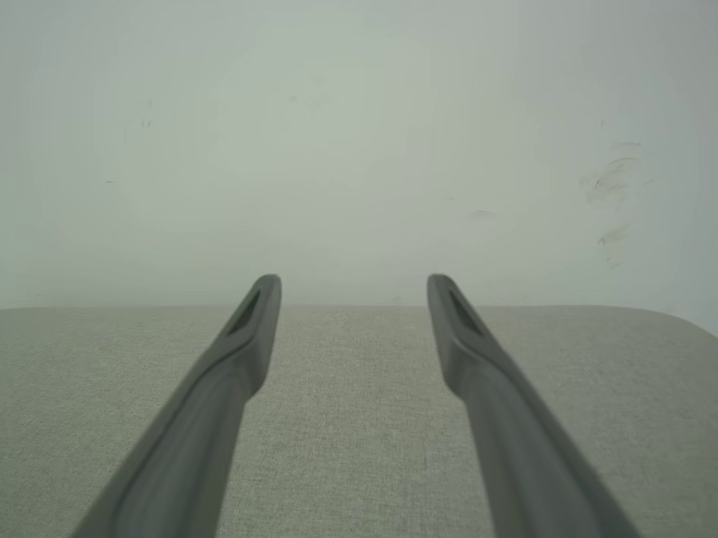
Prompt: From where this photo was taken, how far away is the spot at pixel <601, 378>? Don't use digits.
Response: thirteen inches

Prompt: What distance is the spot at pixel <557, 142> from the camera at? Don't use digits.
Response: twenty-two inches

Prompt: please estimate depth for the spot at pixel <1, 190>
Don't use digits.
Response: twenty-seven inches

